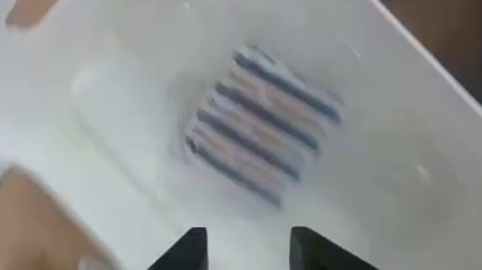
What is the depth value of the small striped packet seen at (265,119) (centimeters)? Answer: About 21.0 cm.
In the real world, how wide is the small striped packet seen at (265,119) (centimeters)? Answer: About 6.0 cm.
